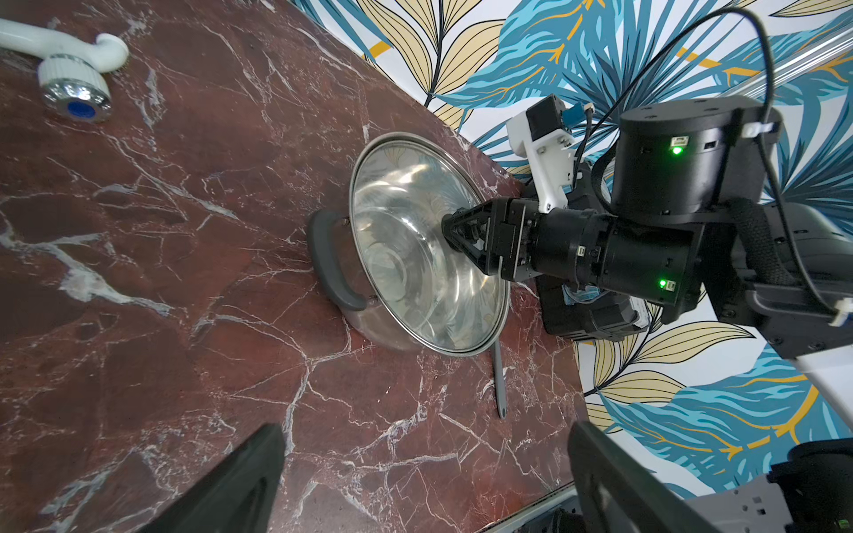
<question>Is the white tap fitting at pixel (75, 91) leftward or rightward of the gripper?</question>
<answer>left</answer>
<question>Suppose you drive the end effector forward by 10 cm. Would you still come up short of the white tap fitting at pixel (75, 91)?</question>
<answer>yes</answer>
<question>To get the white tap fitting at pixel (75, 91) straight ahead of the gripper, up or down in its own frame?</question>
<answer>up</answer>
